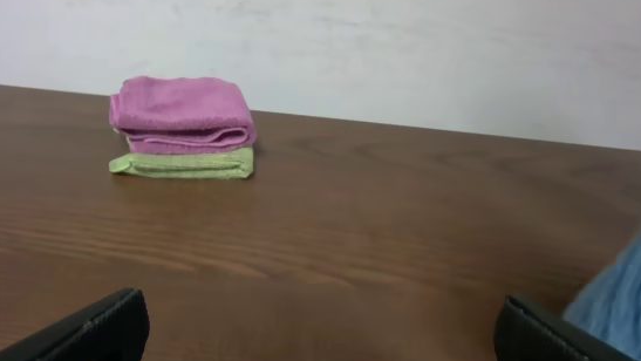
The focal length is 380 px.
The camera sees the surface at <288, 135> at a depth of 55.8 cm.
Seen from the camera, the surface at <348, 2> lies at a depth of 55.1 cm.
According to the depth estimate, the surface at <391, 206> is 43.0 cm from the camera.
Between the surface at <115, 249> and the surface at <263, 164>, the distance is 19.8 cm.
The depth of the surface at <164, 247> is 34.2 cm.
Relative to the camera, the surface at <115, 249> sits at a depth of 33.5 cm.
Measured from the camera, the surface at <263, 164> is 48.0 cm away.
